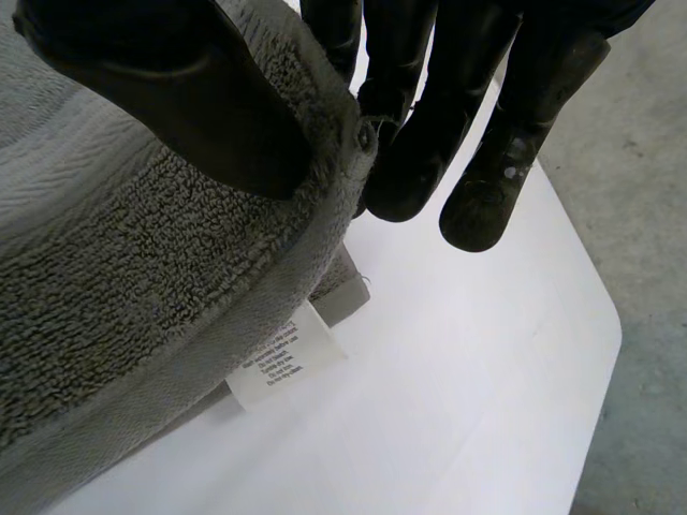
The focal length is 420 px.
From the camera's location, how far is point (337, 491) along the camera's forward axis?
8.58 inches

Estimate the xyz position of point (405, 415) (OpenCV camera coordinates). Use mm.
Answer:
(41, 101, 264)

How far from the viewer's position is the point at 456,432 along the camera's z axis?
290 millimetres

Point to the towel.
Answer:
[130,279]

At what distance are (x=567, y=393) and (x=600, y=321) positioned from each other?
0.178 m

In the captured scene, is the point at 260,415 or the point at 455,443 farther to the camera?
the point at 455,443

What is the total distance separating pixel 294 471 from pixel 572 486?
0.302 m

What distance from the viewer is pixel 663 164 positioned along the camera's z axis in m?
0.519

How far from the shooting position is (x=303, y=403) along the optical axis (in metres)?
0.222

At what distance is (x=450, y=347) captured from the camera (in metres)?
0.312

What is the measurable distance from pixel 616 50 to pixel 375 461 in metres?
0.558

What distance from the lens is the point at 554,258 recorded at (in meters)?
0.509

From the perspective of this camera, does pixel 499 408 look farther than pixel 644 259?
No

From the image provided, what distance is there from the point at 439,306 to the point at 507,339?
3.69 inches

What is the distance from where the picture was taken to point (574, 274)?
538 mm

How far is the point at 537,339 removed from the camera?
406mm

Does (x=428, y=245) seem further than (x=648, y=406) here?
No

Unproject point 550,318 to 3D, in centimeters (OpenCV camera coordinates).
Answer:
(22.1, 6.8, 44.3)

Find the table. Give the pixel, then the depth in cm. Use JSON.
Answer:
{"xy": [429, 408], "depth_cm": 28.0}
